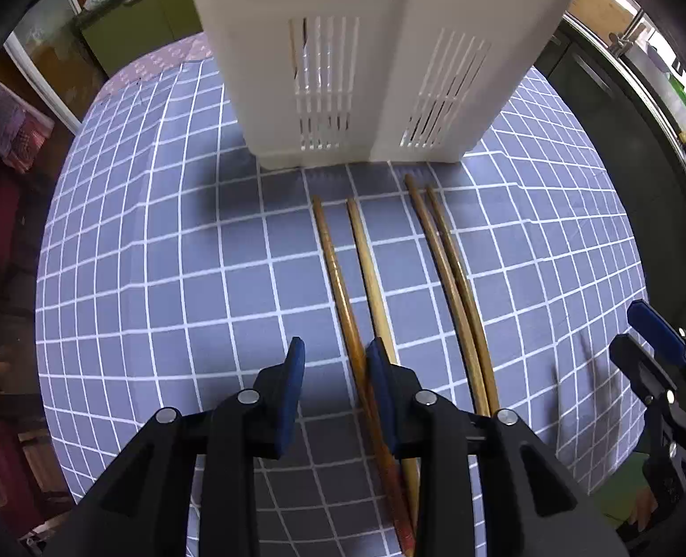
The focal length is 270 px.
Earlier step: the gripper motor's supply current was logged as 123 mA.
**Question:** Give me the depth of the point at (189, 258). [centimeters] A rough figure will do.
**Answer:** 14 cm

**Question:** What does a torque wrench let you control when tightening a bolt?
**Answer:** How much torque is applied

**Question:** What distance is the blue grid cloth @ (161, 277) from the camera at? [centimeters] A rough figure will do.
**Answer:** 13 cm

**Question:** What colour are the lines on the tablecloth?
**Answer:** The lines on the tablecloth are white.

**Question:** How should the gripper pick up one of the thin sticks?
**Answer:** Gently, around the middle

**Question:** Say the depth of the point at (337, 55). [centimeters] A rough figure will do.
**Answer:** 8 cm

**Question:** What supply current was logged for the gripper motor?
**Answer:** The logged supply current was 123 mA.

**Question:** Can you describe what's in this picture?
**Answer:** Four thin wooden sticks lie on a checked tablecloth in front of a white slotted plastic container, with black gripper fingers in the foreground.

